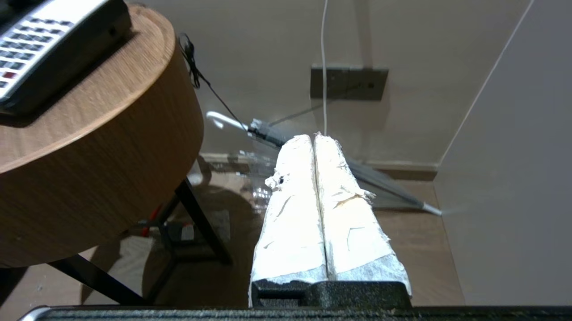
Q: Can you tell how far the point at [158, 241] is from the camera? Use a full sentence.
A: The z-distance from the camera to the point at [158, 241] is 0.826 metres.
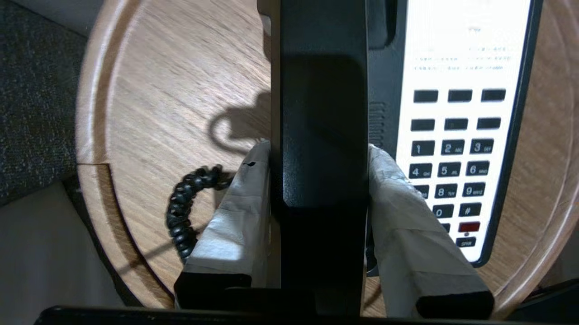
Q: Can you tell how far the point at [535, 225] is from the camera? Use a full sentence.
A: The z-distance from the camera to the point at [535, 225] is 0.268 metres.
